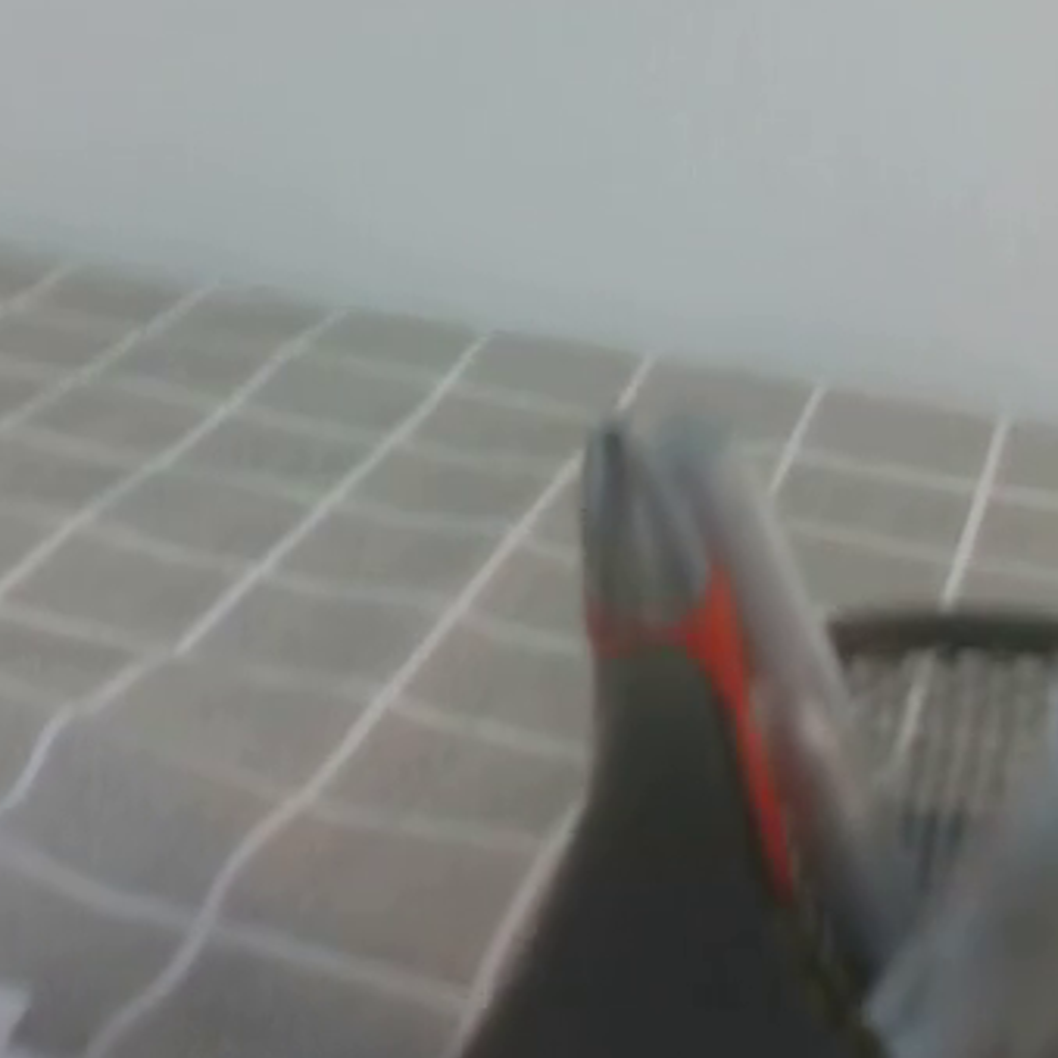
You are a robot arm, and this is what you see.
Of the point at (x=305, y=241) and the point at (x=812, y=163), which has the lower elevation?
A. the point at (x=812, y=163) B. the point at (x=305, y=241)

B.

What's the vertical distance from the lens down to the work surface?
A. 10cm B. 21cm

B.

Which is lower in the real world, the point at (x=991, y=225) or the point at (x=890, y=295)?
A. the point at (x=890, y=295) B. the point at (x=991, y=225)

A.

